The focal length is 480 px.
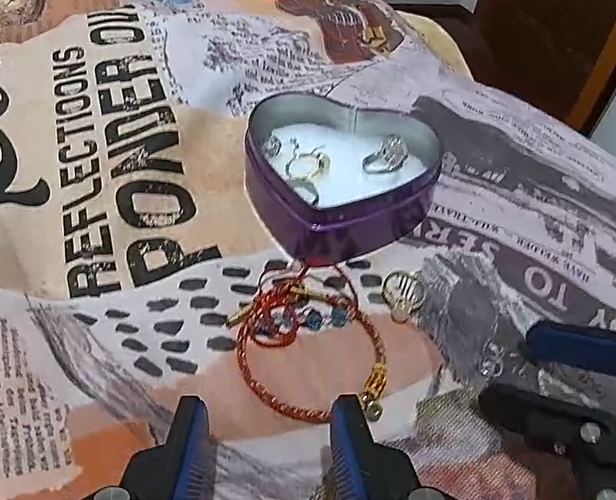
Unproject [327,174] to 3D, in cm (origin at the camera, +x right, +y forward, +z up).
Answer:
(1.0, 23.0, 3.7)

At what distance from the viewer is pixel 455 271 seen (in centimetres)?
21.7

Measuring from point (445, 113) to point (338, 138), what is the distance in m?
0.106

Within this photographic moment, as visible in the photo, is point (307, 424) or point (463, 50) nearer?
point (307, 424)

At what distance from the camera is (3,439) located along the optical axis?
11.6 centimetres

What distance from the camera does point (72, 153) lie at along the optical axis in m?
0.243

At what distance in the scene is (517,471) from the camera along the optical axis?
153 millimetres

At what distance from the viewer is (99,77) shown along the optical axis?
283 mm

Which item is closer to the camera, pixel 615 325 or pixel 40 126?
pixel 615 325

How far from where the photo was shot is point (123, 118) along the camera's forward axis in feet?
0.868

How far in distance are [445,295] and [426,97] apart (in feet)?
0.578

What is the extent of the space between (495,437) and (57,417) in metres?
0.160

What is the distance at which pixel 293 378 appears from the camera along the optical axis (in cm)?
17.5

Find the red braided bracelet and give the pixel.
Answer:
(309, 350)

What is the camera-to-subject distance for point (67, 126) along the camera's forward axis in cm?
25.5

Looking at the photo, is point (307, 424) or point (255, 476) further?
point (307, 424)

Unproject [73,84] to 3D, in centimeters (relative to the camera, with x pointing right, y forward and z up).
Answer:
(-15.3, 27.5, 11.4)

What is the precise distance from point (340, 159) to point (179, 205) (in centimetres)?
8.5
